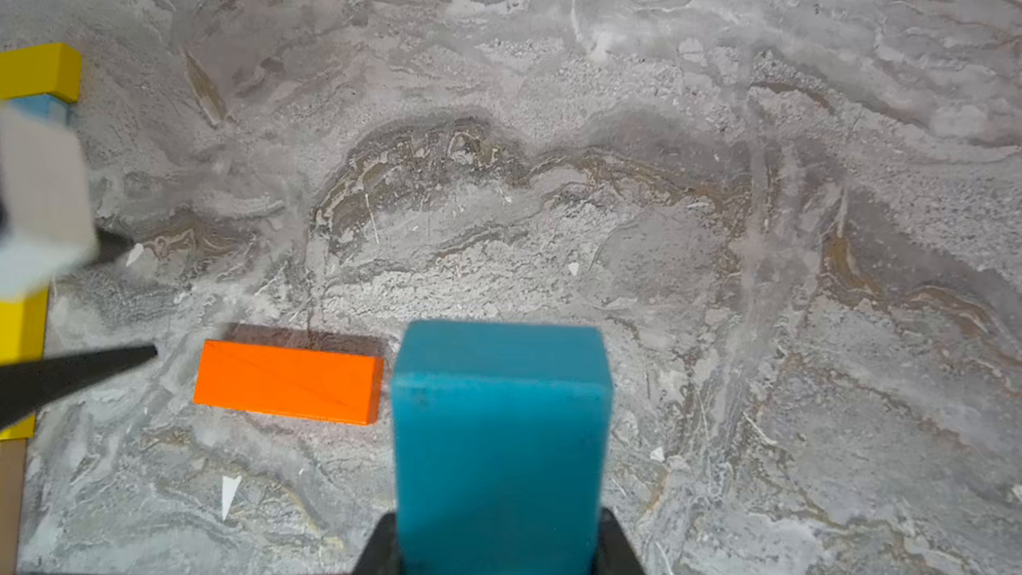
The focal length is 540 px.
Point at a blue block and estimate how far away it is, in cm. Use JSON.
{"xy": [499, 390], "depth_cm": 7.1}
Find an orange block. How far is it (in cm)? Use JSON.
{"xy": [305, 384], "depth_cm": 26.1}
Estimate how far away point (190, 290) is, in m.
0.295
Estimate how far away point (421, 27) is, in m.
0.312
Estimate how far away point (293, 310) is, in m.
0.285
